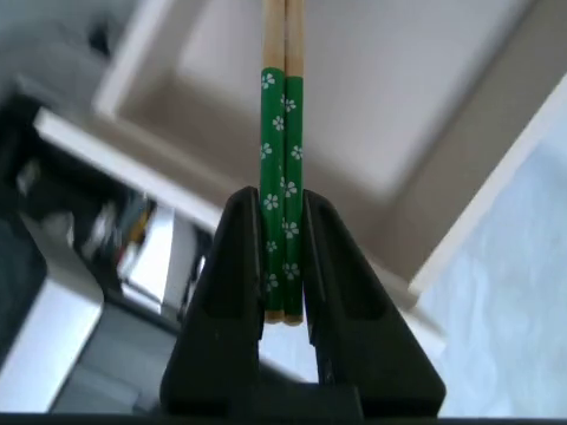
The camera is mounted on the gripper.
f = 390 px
1. i need the depth for the spot at pixel x=462, y=61
48.5 centimeters
2. distance from the spot at pixel x=378, y=48 to the spot at pixel x=440, y=252?
25.2 centimeters
3. How far is the spot at pixel x=453, y=24 from me, looking through this camera?
47.1 centimeters
4. Measure the spot at pixel x=334, y=143 to the spot at pixel x=328, y=171, straight line.
3.6 centimeters
5. How far are the spot at pixel x=453, y=24 and the spot at pixel x=462, y=61 from each other?
4.5 centimeters
6. How far is the spot at pixel x=440, y=252 from where the picture was taken?
37.8 centimeters
